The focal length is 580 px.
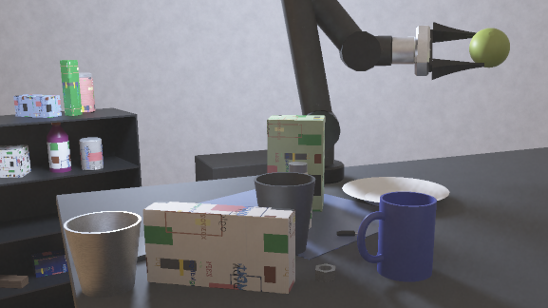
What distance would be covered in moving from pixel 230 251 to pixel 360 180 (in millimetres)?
526

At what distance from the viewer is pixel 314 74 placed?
120.2 centimetres

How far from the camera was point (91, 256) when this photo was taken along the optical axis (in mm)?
679

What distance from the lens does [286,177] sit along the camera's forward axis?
2.840ft

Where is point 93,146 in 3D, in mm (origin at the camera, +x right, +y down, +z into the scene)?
(-634, -24, 2107)

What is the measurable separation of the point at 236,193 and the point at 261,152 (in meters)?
1.410

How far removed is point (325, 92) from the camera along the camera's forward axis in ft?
3.996

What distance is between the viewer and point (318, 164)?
3.307 ft

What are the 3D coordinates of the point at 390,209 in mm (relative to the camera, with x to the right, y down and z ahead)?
(146, 70, 718)

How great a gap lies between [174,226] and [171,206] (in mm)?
28

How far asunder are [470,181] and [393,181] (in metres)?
0.194

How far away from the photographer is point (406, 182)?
116.8 cm

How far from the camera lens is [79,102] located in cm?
213.6

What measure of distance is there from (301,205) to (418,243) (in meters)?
0.171

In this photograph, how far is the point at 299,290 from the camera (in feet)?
2.317

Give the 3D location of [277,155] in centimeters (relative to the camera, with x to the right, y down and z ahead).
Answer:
(0.7, 0.3, 101.4)

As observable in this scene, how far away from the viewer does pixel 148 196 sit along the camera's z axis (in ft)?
3.754

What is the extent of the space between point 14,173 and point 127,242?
1510mm
